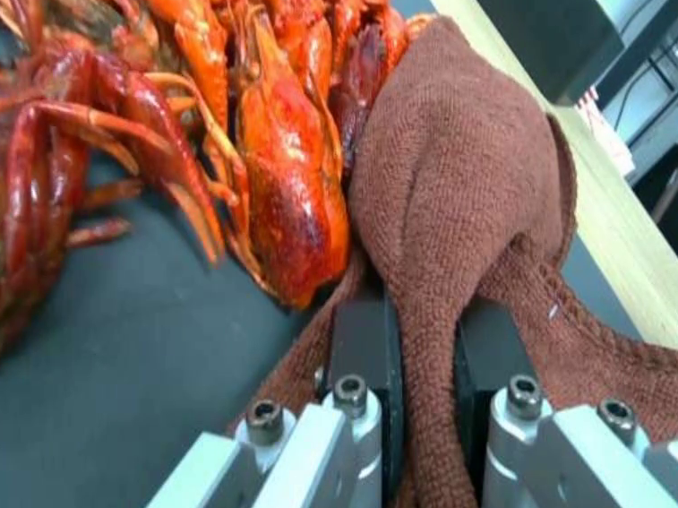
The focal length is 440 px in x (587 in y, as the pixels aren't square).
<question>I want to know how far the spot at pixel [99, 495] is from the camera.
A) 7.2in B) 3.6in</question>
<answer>B</answer>
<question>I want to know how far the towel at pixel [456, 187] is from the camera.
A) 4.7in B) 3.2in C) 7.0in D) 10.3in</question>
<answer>A</answer>
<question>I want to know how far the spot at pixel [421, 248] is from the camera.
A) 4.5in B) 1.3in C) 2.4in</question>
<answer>A</answer>
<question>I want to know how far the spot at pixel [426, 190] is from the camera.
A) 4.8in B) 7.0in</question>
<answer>A</answer>
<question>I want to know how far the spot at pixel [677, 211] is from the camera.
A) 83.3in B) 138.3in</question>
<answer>A</answer>
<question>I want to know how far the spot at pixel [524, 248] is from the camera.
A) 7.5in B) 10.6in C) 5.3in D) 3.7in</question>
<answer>C</answer>
